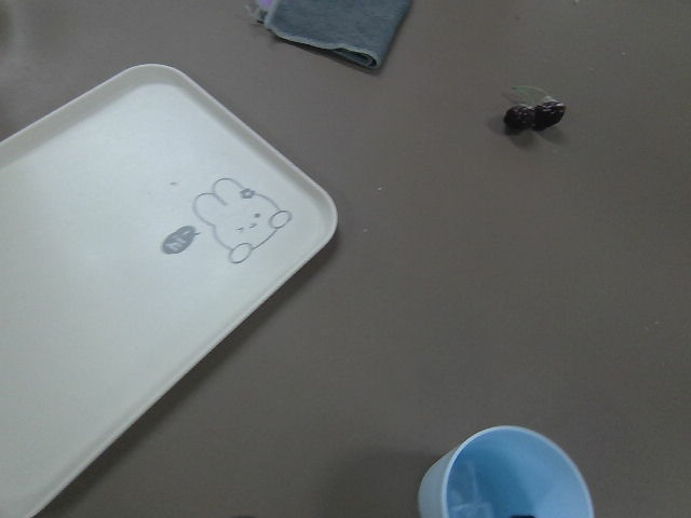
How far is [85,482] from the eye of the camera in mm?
292

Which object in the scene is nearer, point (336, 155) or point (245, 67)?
point (336, 155)

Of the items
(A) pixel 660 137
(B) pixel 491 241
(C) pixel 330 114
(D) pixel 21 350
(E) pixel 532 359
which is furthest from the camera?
(A) pixel 660 137

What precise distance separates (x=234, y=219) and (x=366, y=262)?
104mm

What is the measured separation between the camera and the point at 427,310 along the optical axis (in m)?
0.368

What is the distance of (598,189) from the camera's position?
439 mm

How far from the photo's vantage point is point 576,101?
1.580 ft

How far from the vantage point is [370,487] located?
0.312m

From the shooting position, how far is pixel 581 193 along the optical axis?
43.5 centimetres

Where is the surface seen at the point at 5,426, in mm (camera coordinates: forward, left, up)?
(297, 202, -98)

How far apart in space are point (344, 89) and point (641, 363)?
1.075 ft

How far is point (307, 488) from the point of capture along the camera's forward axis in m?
0.307

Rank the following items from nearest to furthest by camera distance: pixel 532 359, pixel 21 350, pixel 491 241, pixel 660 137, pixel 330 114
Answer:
pixel 21 350 → pixel 532 359 → pixel 491 241 → pixel 330 114 → pixel 660 137

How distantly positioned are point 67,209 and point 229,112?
0.142 metres

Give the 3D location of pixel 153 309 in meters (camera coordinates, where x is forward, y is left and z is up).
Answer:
(0.339, 0.130, -0.032)

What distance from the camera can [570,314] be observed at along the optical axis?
1.255ft

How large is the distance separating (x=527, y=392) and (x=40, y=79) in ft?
1.475

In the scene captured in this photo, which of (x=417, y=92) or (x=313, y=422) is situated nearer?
(x=313, y=422)

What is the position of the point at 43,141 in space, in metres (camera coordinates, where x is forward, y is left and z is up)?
(0.381, 0.230, 0.092)

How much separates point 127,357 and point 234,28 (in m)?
0.311

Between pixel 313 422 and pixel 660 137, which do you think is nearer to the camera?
pixel 313 422

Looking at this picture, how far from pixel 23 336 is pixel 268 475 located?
0.180 m

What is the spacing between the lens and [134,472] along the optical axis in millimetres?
297
